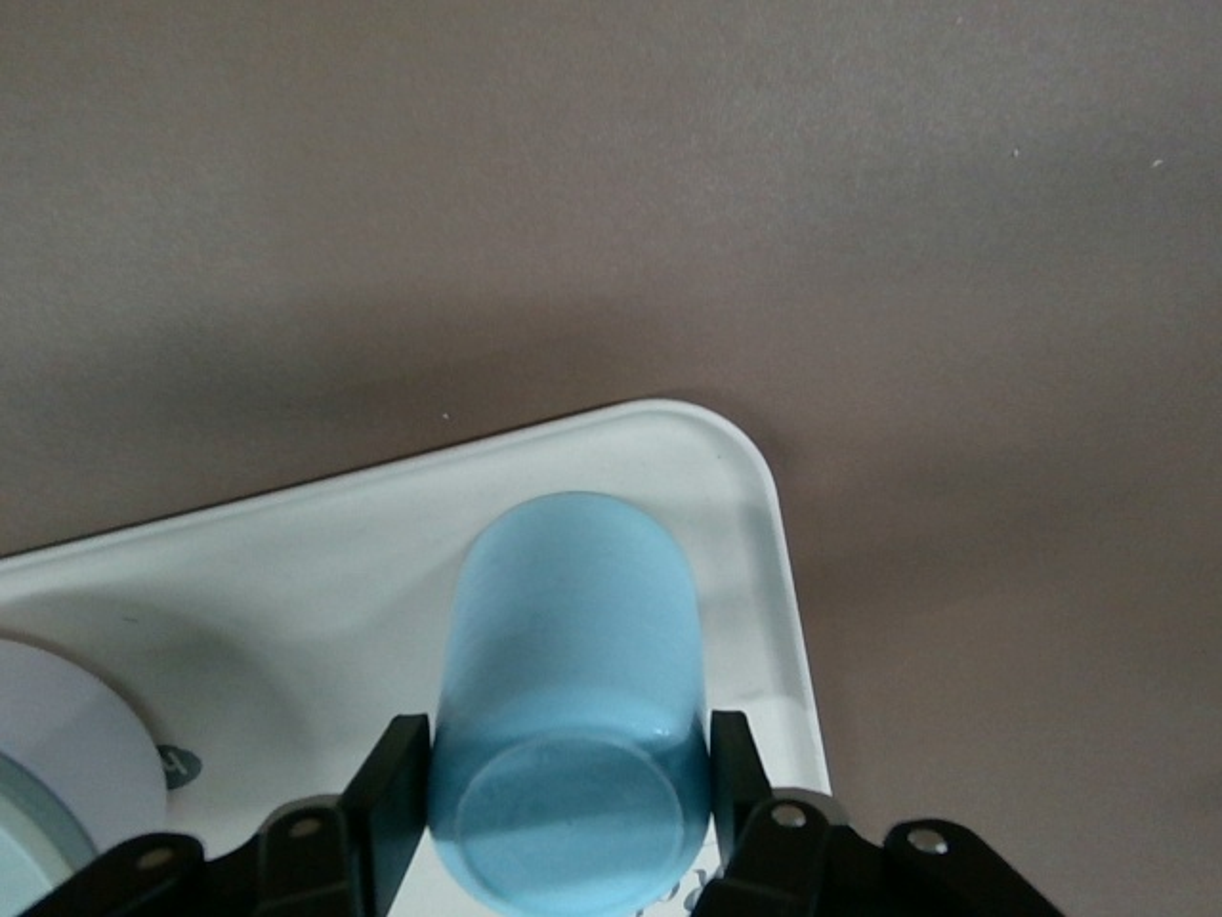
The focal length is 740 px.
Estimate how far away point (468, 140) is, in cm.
18.4
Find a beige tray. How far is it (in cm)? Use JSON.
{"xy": [249, 572], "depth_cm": 21.0}
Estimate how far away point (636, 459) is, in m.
0.208
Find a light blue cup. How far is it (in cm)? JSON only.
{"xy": [569, 717], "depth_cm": 13.3}
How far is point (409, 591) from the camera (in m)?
0.215
